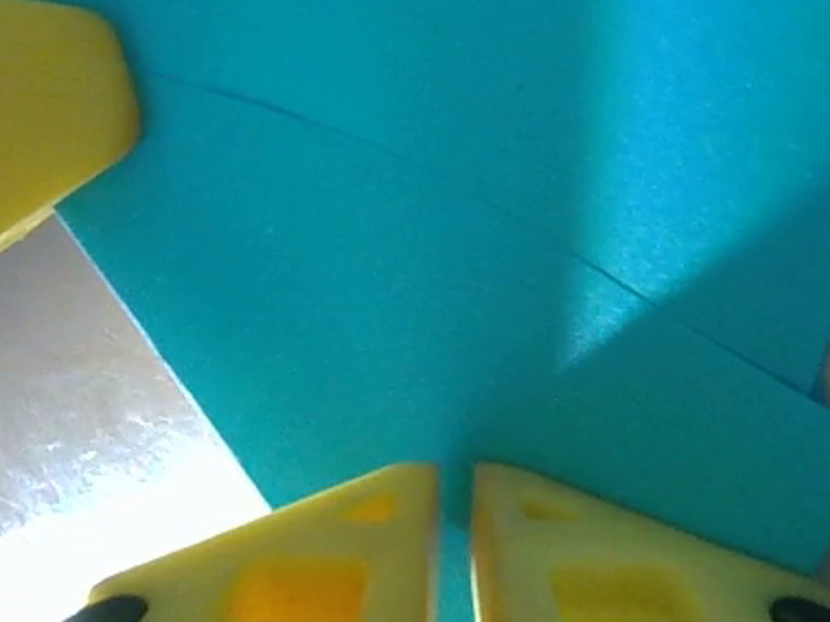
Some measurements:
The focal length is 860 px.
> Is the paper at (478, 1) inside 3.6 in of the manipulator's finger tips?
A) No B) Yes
B) Yes
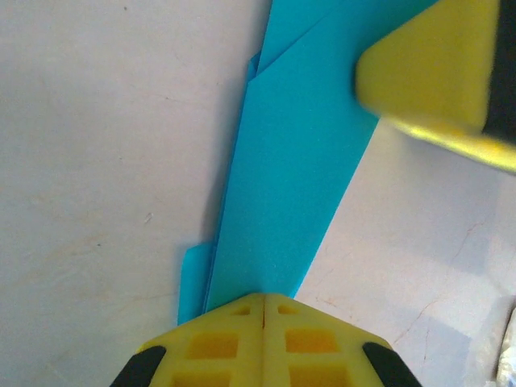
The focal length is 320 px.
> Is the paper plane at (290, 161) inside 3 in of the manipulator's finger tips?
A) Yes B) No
A) Yes
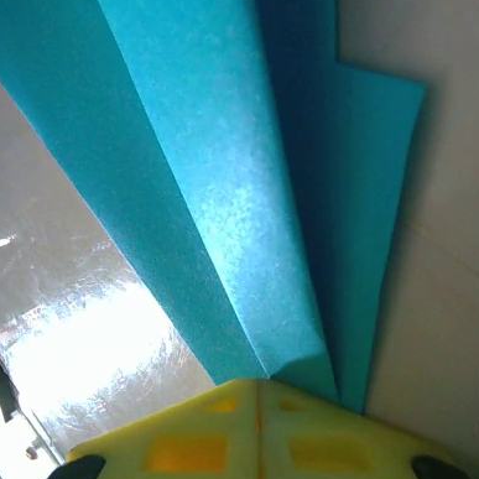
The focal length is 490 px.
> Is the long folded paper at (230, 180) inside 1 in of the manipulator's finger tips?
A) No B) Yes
A) No
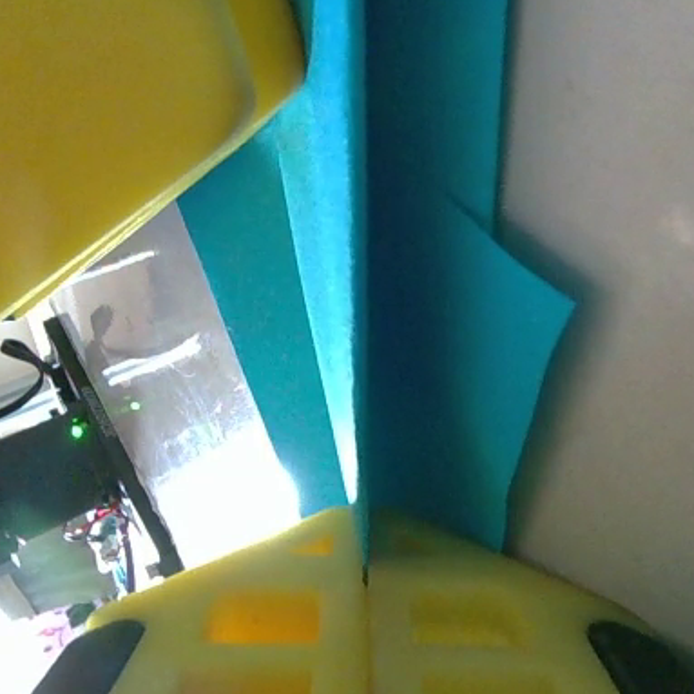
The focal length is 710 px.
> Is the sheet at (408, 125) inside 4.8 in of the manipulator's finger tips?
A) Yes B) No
A) Yes
